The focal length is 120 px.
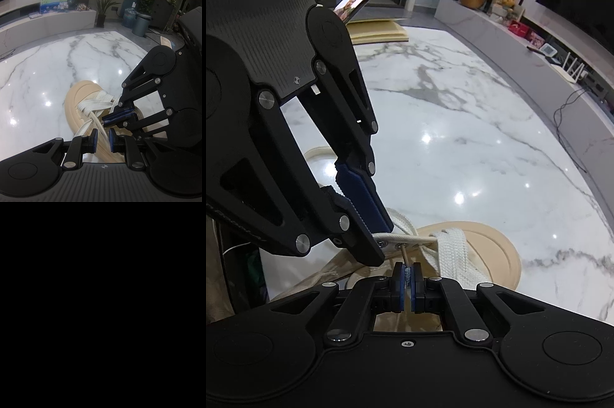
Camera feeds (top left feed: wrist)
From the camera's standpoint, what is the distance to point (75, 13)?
3.874 feet

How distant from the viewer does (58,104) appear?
27.6cm

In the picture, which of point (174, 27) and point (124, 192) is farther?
point (174, 27)

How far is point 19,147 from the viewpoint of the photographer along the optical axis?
7.69 inches

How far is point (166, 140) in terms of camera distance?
10.8 centimetres

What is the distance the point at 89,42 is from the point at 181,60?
45.9 cm

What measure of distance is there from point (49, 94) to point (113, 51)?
1.055 ft

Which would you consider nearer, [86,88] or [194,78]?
[194,78]

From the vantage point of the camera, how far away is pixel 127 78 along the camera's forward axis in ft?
0.51

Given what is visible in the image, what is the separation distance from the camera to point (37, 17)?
0.96 metres

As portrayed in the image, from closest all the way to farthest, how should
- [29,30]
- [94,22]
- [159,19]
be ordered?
1. [29,30]
2. [94,22]
3. [159,19]

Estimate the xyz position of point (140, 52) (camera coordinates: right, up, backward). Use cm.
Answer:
(19.4, 23.9, -51.2)

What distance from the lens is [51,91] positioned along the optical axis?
0.966 feet

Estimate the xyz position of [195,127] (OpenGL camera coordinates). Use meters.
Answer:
(0.093, -0.026, -0.085)

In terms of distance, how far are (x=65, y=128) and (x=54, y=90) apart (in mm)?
113

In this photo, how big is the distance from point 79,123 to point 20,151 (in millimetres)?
155

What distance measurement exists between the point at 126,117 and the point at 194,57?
0.12m

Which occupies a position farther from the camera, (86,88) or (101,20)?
(101,20)

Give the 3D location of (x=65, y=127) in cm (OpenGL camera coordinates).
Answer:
(-8.0, -5.9, -24.6)

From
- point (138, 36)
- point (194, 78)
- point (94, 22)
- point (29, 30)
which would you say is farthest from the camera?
point (138, 36)

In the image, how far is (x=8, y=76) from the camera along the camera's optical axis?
29.6 centimetres

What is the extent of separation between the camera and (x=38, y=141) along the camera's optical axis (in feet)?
0.70

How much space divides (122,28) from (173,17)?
2.61 m
